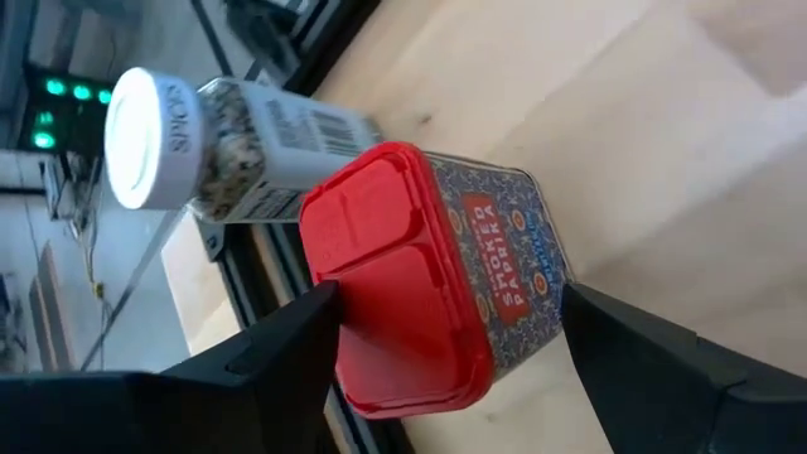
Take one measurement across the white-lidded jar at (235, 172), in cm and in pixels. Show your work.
Actual size ≈ 5.6 cm
Endpoints: (227, 221), (250, 82)
Size in pixels = sqrt((250 - 227)^2 + (221 - 82)^2) = 141 px
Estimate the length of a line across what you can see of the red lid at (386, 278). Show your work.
Actual size ≈ 6.1 cm
Endpoints: (349, 166), (431, 411)
Size in pixels = sqrt((431 - 349)^2 + (411 - 166)^2) = 258 px
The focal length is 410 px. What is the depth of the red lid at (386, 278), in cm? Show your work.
Depth = focal length * actual size / size in pixels = 410 * 6.1 / 258 = 9.7 cm
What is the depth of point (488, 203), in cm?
11.5
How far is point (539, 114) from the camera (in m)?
0.153
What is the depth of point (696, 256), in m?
0.127
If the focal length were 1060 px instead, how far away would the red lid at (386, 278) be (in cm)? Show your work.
Depth = focal length * actual size / size in pixels = 1060 * 6.1 / 258 = 25.1 cm
